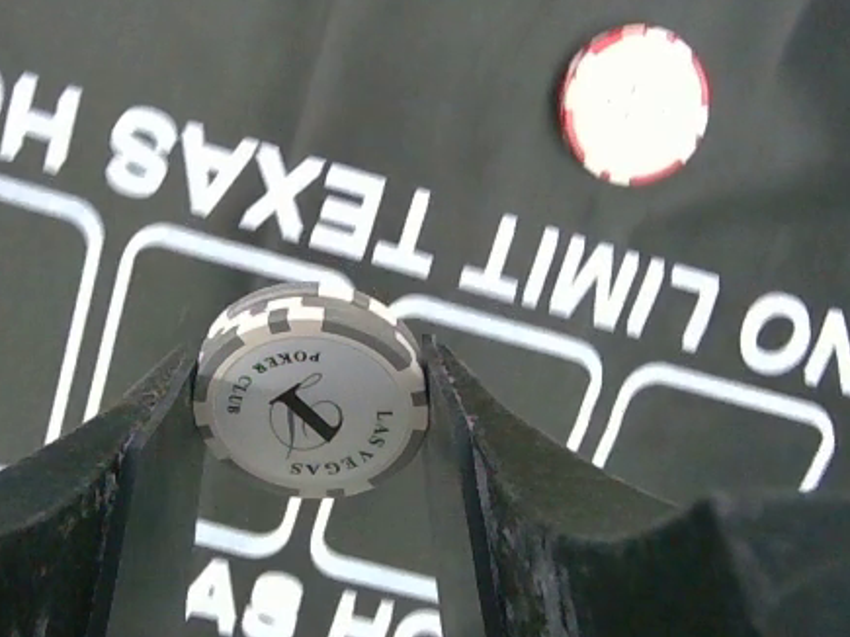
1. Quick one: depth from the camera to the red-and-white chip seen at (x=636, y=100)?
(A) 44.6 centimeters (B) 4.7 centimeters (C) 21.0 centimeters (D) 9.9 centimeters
C
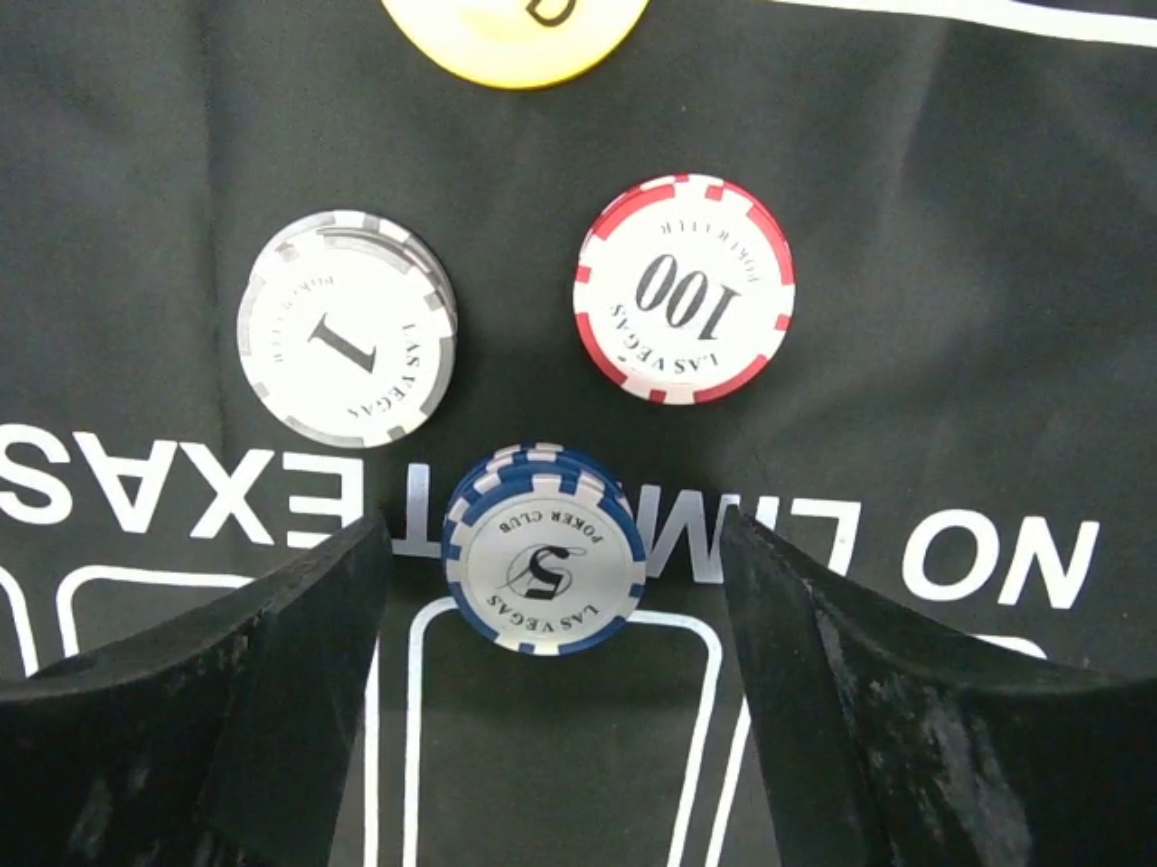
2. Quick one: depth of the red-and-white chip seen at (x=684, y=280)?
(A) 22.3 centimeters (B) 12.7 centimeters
B
